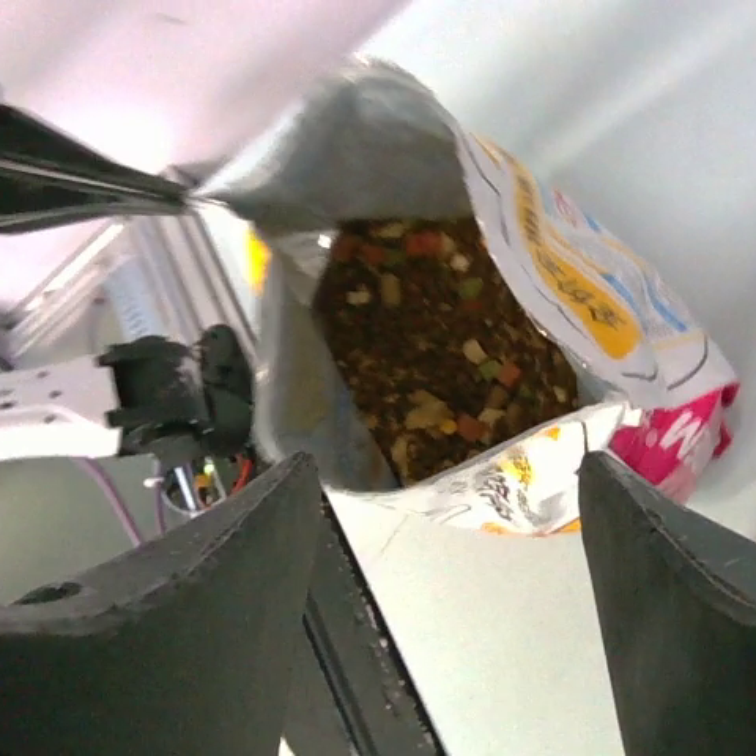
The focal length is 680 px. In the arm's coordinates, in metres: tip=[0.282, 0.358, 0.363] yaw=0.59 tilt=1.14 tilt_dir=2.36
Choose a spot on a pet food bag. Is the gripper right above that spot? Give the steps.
Pet food bag: pixel (484, 347)
Spot straight below the gripper: (659, 505)
Gap right in the image ≈ -0.079 m
Gap up in the image ≈ 0.091 m
Image right, in the arm's axes = (cos(yaw), sin(yaw)) = (cos(0.59), sin(0.59)) = (0.831, 0.556)
Image up, in the arm's axes = (-sin(yaw), cos(yaw)) = (-0.556, 0.831)
Move = gap right × image right + gap up × image up = -0.079 × (0.831, 0.556) + 0.091 × (-0.556, 0.831) = (-0.116, 0.032) m
Goal = tip + move = (0.282, 0.358) + (-0.116, 0.032) = (0.166, 0.390) m
Distance to move = √((-0.116)² + 0.032²) = 0.120 m
Lined up (within 0.02 m)? 0.120 ≥ 0.02, so no
